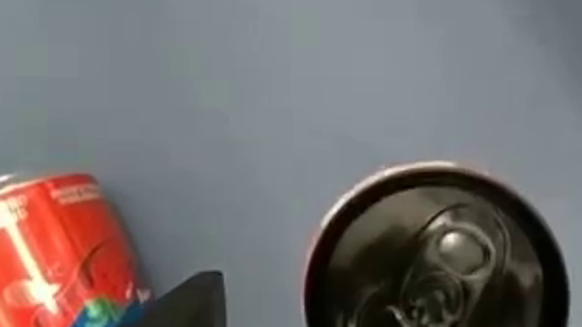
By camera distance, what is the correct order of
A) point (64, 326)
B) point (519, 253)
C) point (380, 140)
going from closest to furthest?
point (519, 253) → point (64, 326) → point (380, 140)

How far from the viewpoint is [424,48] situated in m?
0.275

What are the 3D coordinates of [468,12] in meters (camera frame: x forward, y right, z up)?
(0.273, 0.079, 0.067)

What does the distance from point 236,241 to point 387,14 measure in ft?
0.401

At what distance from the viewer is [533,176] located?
263mm

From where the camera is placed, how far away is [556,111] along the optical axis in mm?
264

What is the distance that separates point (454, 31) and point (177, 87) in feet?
0.416

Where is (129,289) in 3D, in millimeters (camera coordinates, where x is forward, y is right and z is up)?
(246, -62, -49)

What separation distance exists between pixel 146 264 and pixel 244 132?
0.075 meters

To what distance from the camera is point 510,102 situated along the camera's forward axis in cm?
26.7

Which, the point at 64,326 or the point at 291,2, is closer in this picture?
the point at 64,326

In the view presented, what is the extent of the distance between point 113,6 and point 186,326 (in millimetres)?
243

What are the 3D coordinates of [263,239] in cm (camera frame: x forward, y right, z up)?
(28.1, -1.2, -3.5)

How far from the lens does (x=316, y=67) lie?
0.282 metres

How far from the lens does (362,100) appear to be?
10.93 inches

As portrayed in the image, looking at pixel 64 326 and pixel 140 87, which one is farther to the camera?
pixel 140 87

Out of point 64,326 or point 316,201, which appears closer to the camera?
point 64,326

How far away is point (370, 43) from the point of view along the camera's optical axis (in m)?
0.279

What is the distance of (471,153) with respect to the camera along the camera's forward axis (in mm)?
268

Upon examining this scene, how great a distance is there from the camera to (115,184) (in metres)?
0.293

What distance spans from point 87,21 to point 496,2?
185 mm

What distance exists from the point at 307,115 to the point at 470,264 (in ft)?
0.571

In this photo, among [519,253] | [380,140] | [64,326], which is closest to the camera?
[519,253]
